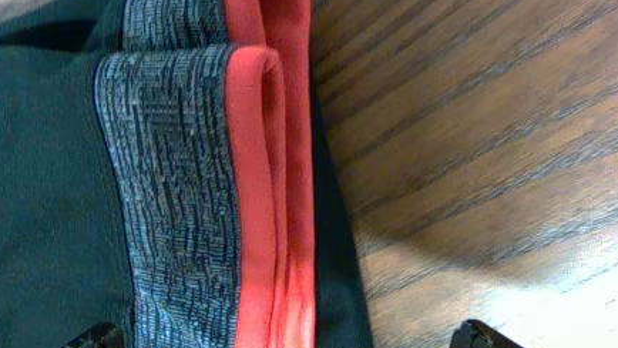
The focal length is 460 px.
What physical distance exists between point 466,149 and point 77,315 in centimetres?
15.0

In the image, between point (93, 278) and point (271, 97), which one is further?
point (93, 278)

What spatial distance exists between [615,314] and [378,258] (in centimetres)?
6.5

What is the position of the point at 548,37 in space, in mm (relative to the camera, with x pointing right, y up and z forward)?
(63, 36, 124)

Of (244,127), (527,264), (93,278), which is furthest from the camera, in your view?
(93,278)

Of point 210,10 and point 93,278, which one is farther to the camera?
point 93,278

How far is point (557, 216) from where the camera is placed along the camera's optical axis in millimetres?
128

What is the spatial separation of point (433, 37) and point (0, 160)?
160mm

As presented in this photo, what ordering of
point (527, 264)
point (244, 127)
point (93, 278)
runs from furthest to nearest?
point (93, 278) > point (527, 264) > point (244, 127)

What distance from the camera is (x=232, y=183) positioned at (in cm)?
11.5

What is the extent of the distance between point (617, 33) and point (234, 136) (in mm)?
99

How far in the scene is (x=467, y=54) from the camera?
131 millimetres

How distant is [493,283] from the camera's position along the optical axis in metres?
0.135

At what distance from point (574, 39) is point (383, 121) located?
2.11 inches

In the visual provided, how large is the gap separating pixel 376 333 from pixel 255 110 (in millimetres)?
83

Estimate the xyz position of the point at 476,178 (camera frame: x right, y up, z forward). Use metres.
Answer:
(0.047, -0.001, 0.134)

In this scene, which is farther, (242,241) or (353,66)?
(353,66)

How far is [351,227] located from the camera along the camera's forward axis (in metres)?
0.147

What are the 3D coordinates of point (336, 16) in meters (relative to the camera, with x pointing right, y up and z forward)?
(0.008, 0.048, 0.143)

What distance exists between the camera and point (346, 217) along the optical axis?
14.6 cm

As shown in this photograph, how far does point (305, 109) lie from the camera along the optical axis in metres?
0.135

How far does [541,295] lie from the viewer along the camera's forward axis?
0.131 metres

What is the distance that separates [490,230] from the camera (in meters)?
0.134
